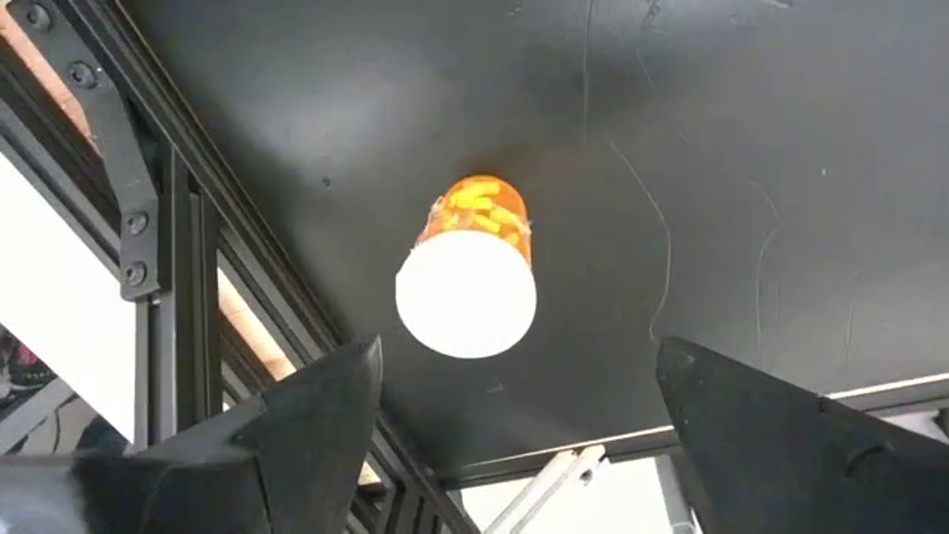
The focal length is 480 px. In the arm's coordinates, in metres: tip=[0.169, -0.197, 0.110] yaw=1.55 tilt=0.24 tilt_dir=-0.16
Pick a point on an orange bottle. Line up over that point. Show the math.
Orange bottle: pixel (473, 267)
Going straight down, the gripper lands at: (517, 260)
Offset right in the picture ≈ -0.013 m
Offset up in the picture ≈ -0.002 m
Picture right, in the arm's axes = (cos(yaw), sin(yaw)) = (cos(1.55), sin(1.55)) = (0.021, 1.000)
Picture up, in the arm's axes = (-sin(yaw), cos(yaw)) = (-1.000, 0.021)
Move = offset right × picture right + offset up × picture up = -0.013 × (0.021, 1.000) + (-0.002) × (-1.000, 0.021) = (0.002, -0.013) m
Target = tip + move = (0.169, -0.197) + (0.002, -0.013) = (0.171, -0.210) m
Length of the move = √(0.002² + (-0.013)²) = 0.013 m
Already lined up (within 0.02 m)? 0.013 < 0.02, so yes
